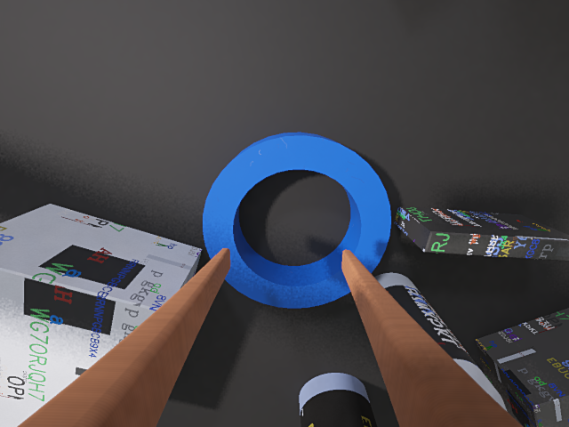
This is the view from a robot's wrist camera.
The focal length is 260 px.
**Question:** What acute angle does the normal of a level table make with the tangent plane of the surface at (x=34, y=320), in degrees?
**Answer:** ~90 deg.

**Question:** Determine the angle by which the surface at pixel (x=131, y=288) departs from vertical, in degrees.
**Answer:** ~0 deg.

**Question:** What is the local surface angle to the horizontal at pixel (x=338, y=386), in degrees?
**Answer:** ~89 deg.

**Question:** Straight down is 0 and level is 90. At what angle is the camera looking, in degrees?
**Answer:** ~21 deg.

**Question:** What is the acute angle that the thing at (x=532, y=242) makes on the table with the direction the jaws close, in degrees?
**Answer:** ~5 deg.

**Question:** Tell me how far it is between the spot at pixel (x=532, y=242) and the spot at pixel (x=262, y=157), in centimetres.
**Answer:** ~15 cm.

